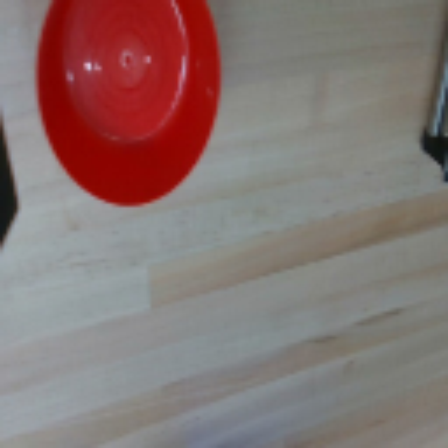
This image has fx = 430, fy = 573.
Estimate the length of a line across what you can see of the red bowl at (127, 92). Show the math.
True span ≈ 11.6 cm
Edges: (40, 103), (215, 103)
Apparent span = 215 - 40 = 175 px
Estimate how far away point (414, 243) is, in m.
0.497
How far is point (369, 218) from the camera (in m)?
0.459
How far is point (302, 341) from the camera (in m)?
0.492
